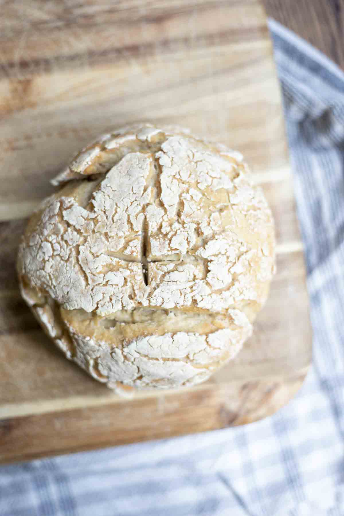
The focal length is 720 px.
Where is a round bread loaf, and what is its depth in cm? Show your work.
Location: (149, 258)
Edge pixels: (102, 379), (197, 138)
Size in pixels = sqrt((197 - 102)^2 + (379 - 138)^2) = 259 px
True size: about 19.5 cm
Distance = focal length * true size / size in pixels = 720 * 19.5 / 259 = 54.2 cm
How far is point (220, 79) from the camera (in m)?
0.658
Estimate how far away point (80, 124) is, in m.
0.644
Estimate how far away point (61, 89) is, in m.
0.644
